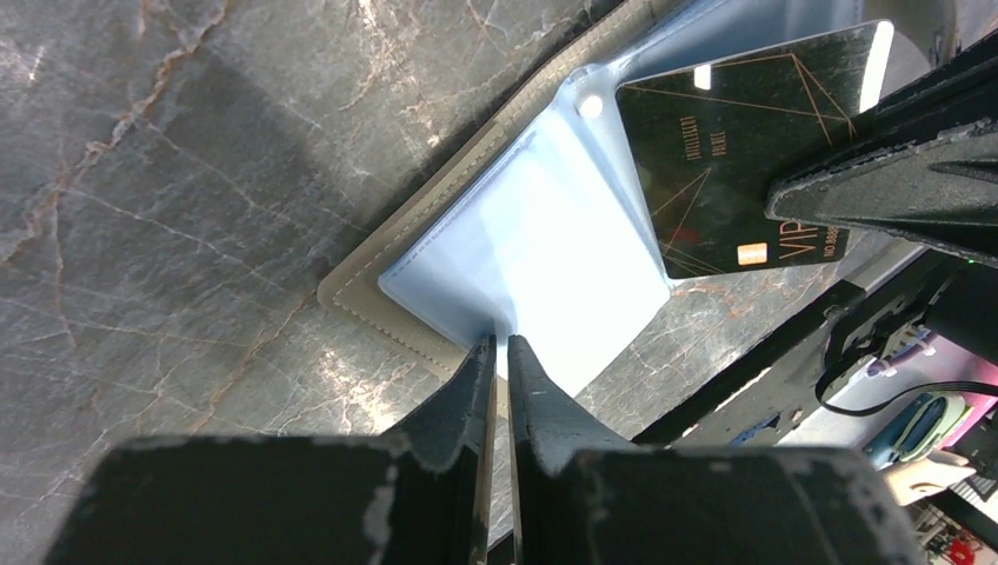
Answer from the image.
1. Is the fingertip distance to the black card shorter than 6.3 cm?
no
